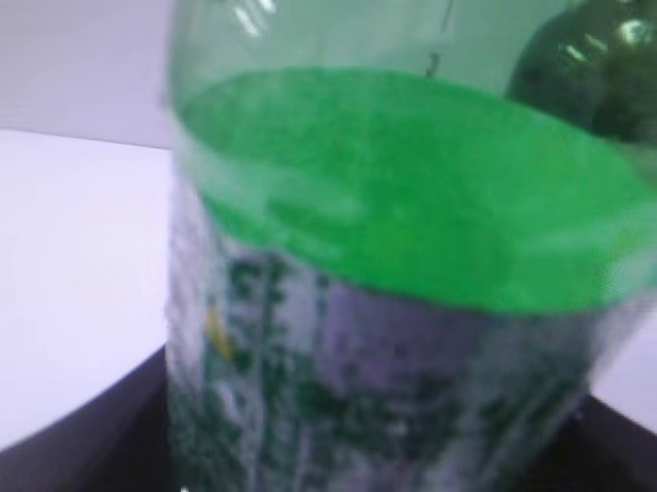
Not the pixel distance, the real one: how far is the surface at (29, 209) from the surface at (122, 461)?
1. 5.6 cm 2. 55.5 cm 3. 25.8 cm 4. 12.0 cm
3.

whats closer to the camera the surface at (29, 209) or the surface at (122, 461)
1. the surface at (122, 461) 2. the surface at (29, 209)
1.

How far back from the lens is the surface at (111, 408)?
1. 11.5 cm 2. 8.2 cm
2.

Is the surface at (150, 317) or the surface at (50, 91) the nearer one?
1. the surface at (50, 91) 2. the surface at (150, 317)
2.

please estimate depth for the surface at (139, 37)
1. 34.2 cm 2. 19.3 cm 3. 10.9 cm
1.

